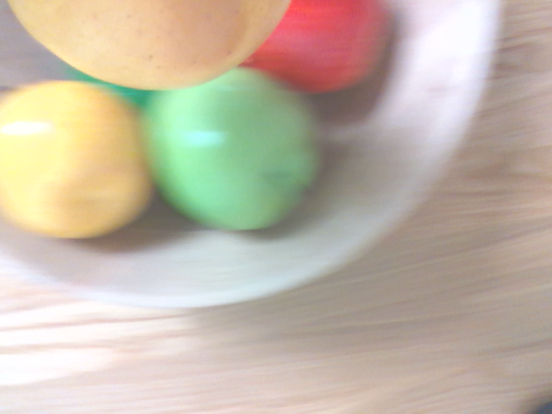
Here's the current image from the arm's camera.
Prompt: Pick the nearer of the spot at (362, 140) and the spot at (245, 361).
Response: The spot at (362, 140)

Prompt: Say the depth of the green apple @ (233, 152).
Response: 234 millimetres

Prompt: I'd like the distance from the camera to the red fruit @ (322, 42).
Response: 262 millimetres

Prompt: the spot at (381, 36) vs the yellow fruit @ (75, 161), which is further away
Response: The spot at (381, 36)

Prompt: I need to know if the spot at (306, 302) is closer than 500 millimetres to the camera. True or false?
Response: True

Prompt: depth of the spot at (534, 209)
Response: 380 millimetres

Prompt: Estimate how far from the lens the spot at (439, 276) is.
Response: 379 millimetres

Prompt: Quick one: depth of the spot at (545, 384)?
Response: 395 millimetres

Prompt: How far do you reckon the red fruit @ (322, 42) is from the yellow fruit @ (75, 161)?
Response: 131 millimetres

